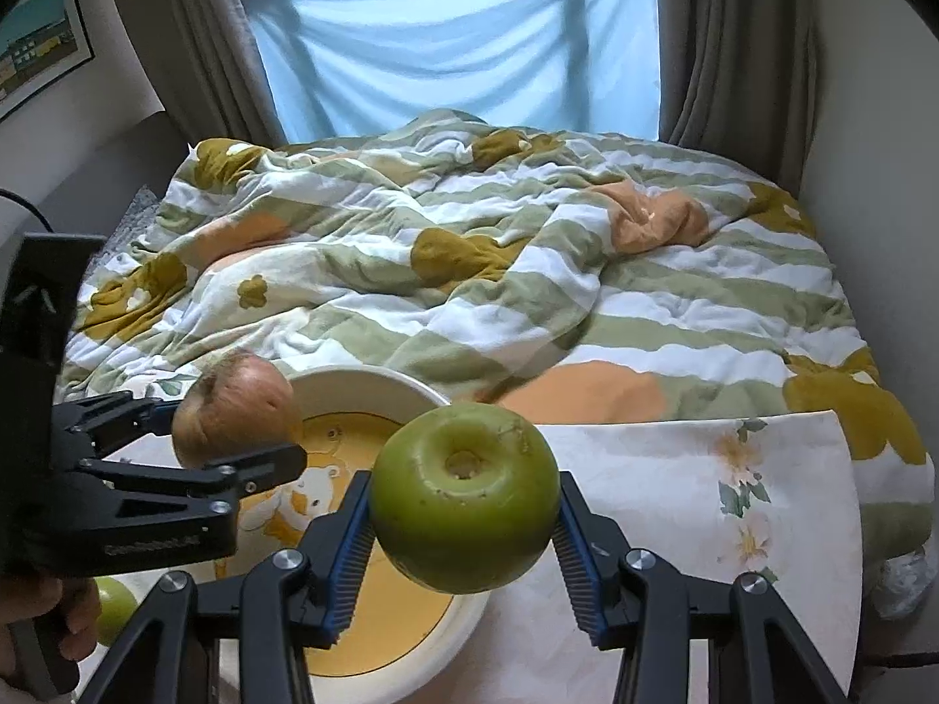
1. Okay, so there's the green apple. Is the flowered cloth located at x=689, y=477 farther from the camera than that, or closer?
farther
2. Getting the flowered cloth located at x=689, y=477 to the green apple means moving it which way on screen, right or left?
left
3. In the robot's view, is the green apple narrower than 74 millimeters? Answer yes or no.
yes
